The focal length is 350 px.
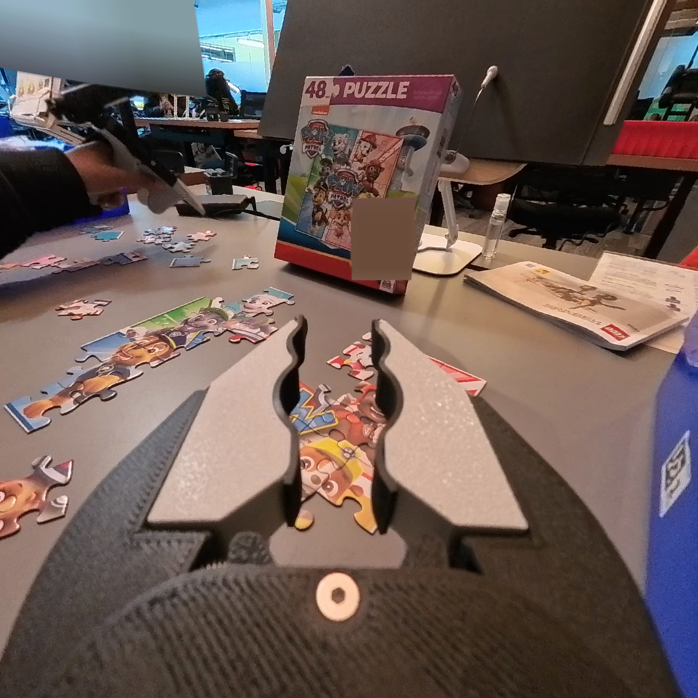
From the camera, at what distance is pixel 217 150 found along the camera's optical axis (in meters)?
3.121

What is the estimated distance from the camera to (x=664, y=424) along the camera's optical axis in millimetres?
239

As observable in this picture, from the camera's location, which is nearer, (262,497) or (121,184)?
(262,497)

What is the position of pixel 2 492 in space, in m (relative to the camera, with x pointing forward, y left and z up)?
(0.190, 0.192, -0.080)

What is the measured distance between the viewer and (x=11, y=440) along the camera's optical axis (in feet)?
0.722

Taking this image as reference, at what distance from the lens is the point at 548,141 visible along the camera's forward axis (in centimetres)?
35.2

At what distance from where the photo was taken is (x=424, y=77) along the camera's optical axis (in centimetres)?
34.7

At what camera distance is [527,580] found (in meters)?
0.056

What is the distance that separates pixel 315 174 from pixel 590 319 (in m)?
0.342

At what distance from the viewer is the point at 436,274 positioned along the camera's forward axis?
0.475 meters

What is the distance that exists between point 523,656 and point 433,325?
1.093 ft

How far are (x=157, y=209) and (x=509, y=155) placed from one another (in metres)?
0.460

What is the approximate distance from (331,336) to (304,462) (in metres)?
0.149

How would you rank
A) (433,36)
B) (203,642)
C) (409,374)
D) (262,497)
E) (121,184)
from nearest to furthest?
1. (203,642)
2. (262,497)
3. (409,374)
4. (433,36)
5. (121,184)

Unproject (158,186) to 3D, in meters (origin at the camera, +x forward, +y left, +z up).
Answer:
(0.485, 0.265, 0.226)

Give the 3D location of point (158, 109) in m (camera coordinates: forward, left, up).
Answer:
(2.937, 1.600, 2.006)

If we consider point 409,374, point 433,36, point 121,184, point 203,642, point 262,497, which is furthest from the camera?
point 121,184

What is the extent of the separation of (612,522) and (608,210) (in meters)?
2.120

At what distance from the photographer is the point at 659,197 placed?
1.324 metres

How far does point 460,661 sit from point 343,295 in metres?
0.390

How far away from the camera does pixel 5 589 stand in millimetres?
153

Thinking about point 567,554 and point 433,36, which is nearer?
point 567,554
